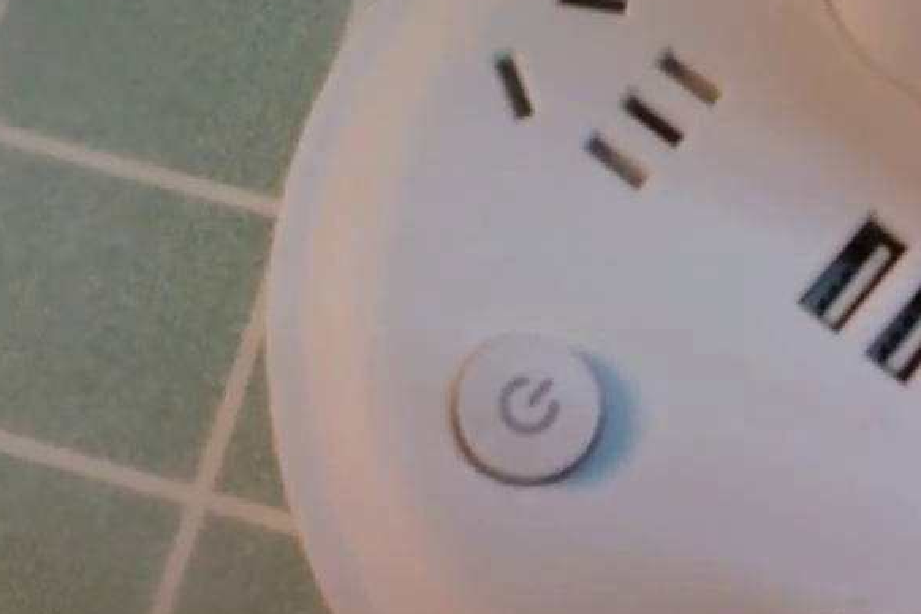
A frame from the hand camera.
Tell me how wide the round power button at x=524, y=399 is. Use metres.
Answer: approximately 0.015 metres
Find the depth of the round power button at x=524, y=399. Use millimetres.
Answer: approximately 148 millimetres
